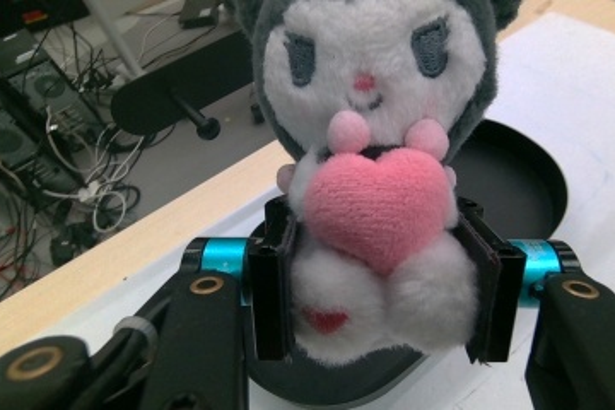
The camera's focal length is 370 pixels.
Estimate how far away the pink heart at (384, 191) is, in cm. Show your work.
True size: about 2.1 cm
Endpoints: (348, 254), (409, 149)
Apparent size = sqrt((409 - 348)^2 + (254 - 149)^2) = 121 px
Depth = focal length * true size / apparent size = 370 * 2.1 / 121 = 6.4 cm
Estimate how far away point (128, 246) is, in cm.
36.3
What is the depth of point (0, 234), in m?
1.195
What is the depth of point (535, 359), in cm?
7.3
